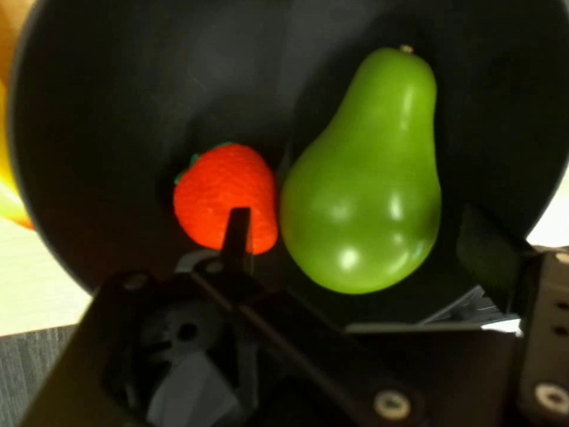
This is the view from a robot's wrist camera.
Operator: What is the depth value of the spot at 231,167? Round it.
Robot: 0.20 metres.
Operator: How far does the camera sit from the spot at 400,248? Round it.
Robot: 0.18 metres.
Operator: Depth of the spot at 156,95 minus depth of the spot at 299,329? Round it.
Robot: 0.11 metres.
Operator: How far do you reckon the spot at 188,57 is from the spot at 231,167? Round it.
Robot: 0.05 metres.
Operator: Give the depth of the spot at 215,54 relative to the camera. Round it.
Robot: 0.20 metres.
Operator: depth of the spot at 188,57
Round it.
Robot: 0.20 metres.
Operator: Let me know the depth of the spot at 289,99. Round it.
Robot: 0.21 metres.
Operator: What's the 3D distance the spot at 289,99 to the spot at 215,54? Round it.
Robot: 0.04 metres.
